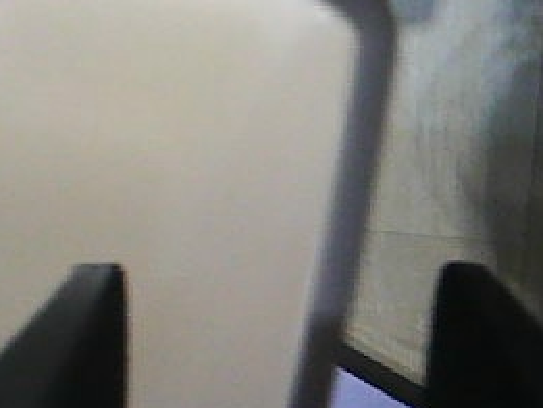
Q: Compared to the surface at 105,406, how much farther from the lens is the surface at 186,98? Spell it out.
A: Twenty-five centimetres
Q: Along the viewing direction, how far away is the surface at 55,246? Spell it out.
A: Thirty-two centimetres
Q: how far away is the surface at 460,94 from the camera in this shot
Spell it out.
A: Sixty-four centimetres
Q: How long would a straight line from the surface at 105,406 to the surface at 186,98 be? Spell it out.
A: Twenty-six centimetres
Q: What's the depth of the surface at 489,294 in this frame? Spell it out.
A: Eleven centimetres
